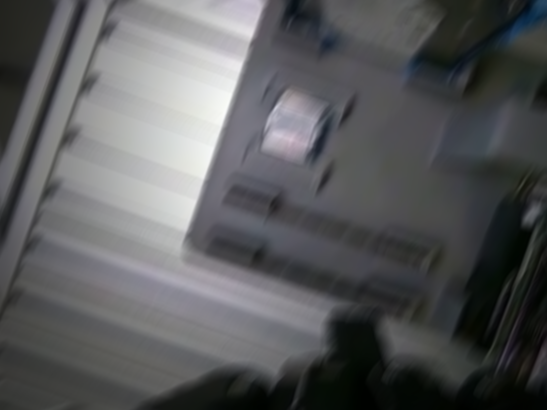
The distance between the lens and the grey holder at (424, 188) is 14.3 inches.
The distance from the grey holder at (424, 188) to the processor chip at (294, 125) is 3.8 inches.
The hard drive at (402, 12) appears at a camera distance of 10.2 inches.
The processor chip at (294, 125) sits 13.9 inches from the camera.
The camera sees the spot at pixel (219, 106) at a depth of 14.7 inches.
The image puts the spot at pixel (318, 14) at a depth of 12.1 inches.
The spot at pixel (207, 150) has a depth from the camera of 14.8 inches.
